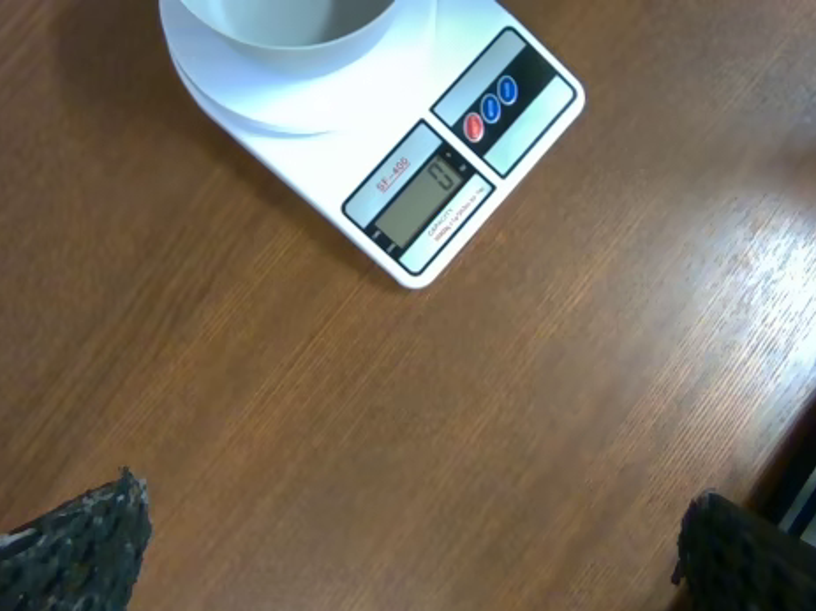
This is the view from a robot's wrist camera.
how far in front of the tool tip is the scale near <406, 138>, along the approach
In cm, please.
24.8 cm.
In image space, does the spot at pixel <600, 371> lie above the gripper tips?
Yes.
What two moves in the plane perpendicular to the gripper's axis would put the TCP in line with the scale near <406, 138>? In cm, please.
Left 1.0 cm, then up 2.4 cm.
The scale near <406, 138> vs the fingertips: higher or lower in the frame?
Higher.
